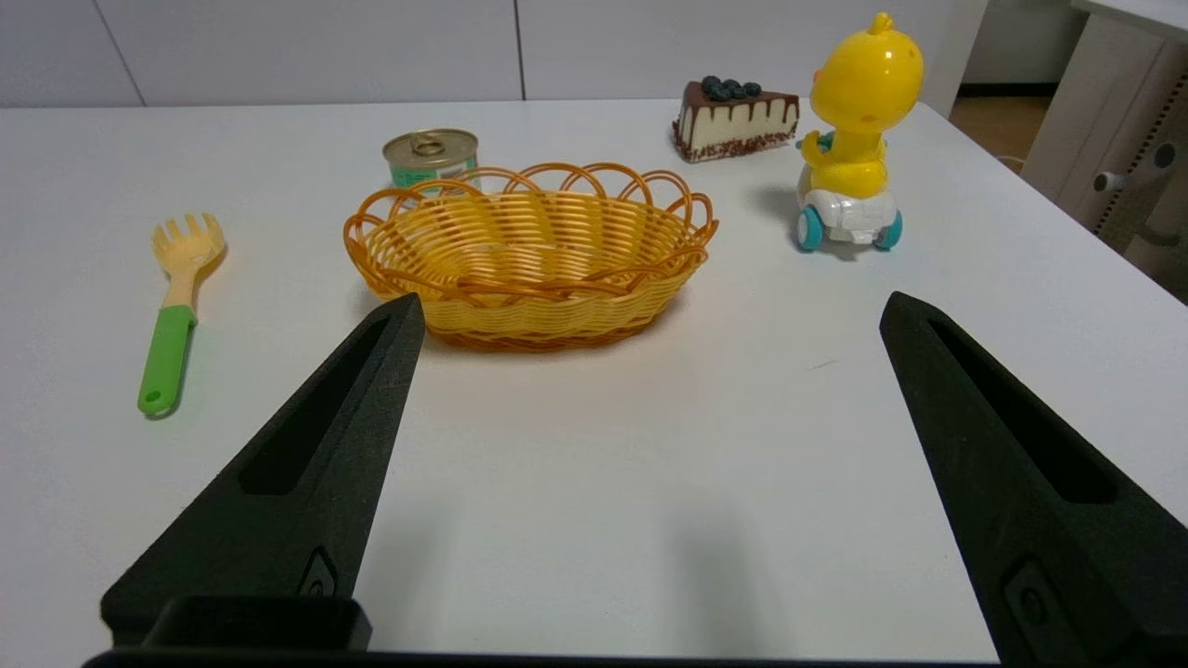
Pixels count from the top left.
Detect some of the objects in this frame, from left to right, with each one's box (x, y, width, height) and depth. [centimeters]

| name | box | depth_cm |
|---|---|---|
| green handled fork | [137, 212, 89, 204] | 36.4 |
| yellow wicker basket | [343, 163, 374, 188] | 33.4 |
| tin can | [382, 129, 96, 59] | 41.2 |
| cake slice | [673, 77, 126, 85] | 46.2 |
| yellow duck toy | [801, 12, 123, 187] | 30.8 |

